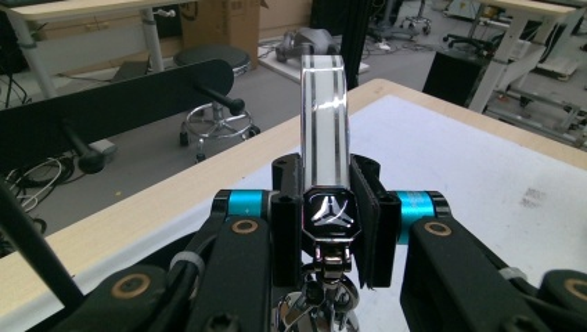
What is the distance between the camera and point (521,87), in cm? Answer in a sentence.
Measured from the camera, point (521,87) is 249.7 centimeters away.
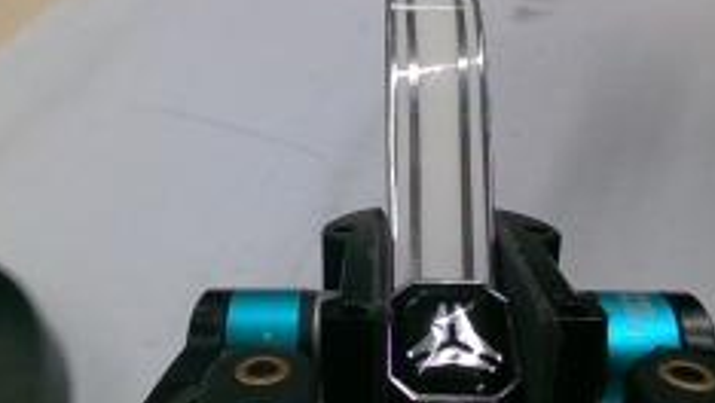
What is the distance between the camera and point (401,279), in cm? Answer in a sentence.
Measured from the camera, point (401,279) is 8.7 centimeters away.
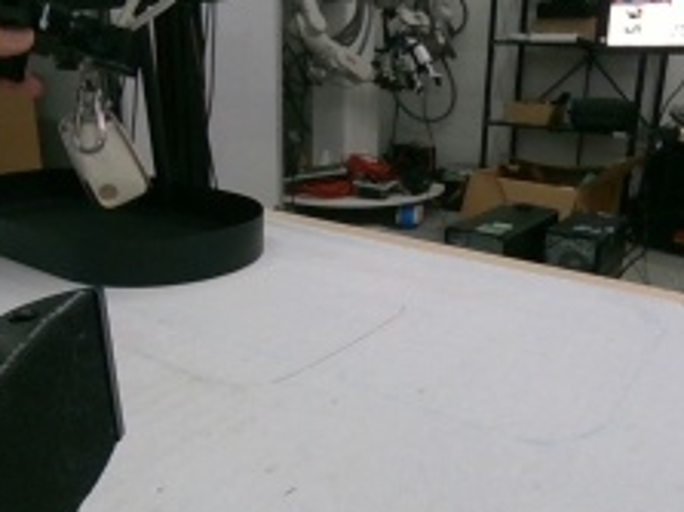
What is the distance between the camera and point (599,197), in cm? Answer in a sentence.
Measured from the camera, point (599,197) is 257.4 centimeters away.
